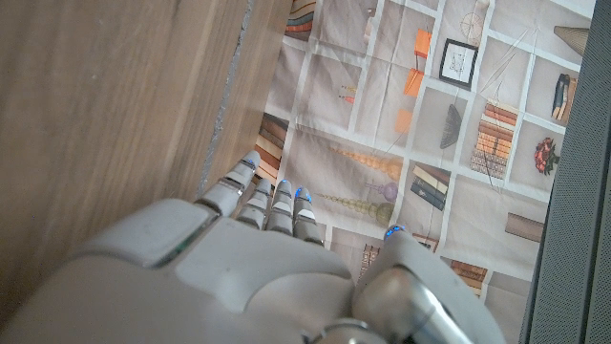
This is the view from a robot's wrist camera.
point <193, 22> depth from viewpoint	0.164 m
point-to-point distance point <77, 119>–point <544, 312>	1.699 m
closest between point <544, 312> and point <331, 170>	Point <331, 170>
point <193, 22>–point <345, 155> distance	0.422 m
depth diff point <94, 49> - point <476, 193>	-0.477 m
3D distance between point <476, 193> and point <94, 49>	0.733 m
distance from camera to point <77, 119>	0.099 m
